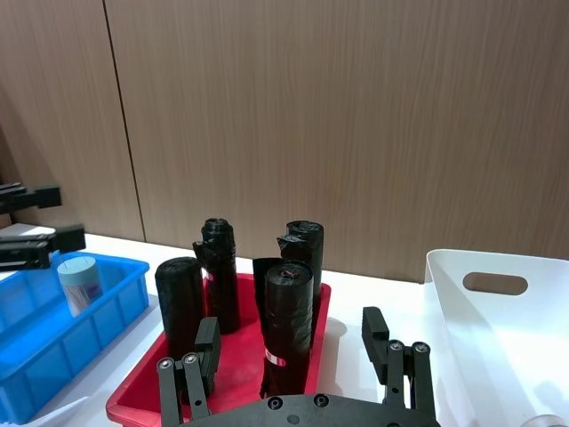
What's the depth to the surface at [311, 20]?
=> 51.2cm
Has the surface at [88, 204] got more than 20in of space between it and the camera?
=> yes
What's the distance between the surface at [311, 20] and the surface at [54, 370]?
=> 56.1cm
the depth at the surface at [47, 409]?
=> 37.8cm
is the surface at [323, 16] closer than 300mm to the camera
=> no
